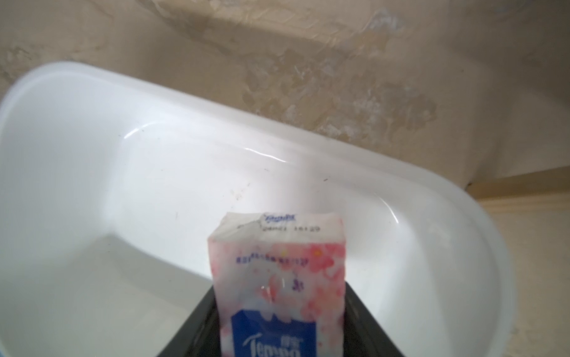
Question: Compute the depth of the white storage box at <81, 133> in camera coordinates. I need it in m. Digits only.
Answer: 0.138

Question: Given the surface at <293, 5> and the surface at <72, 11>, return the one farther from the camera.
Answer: surface at <72, 11>

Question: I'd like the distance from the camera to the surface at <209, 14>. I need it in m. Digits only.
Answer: 0.149

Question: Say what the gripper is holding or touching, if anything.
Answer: a small Tempo packet

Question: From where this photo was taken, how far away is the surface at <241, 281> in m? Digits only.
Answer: 0.072

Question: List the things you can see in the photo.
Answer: A pink, white and blue Tempo packet, dark gripper fingers and a white plastic bin on a worn brownish surface.

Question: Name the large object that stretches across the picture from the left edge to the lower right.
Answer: a white plastic bin

